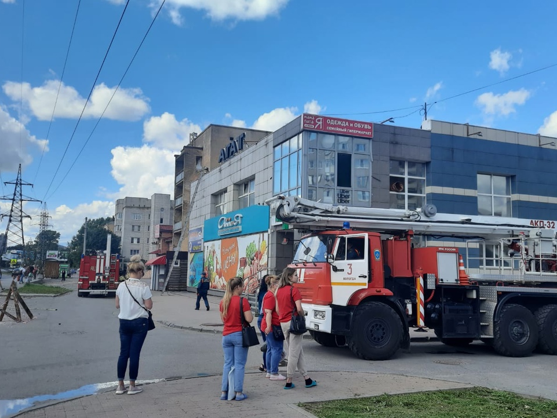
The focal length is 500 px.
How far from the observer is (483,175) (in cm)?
2546

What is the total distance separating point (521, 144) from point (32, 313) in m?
24.0

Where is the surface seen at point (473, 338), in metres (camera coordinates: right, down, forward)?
(4.49, 2.98, 11.56)

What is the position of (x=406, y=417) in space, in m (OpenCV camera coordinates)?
(1.47, 2.39, 5.74)

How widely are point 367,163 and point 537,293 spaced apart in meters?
11.7

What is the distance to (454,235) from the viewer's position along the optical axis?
12912 millimetres

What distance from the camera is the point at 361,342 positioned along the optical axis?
10.0 metres

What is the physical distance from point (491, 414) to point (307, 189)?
15785 millimetres

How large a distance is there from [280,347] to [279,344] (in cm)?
7

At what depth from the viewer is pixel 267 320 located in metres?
7.55

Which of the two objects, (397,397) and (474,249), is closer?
(397,397)

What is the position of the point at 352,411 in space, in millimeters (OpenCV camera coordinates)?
(878, 2400, 5933)

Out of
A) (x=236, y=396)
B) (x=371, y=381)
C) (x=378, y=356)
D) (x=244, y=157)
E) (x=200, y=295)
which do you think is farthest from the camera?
(x=244, y=157)

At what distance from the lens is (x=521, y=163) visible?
2588cm

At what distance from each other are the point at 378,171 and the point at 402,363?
13.6 m

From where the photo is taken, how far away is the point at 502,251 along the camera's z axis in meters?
13.5

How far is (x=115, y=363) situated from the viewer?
9.54 metres

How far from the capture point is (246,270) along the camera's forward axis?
2558cm

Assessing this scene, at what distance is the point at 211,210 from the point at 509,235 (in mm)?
23102

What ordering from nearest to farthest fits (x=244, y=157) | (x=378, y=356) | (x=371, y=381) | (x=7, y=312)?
(x=371, y=381) < (x=378, y=356) < (x=7, y=312) < (x=244, y=157)

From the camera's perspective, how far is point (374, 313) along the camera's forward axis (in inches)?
401

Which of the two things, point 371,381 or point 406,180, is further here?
point 406,180
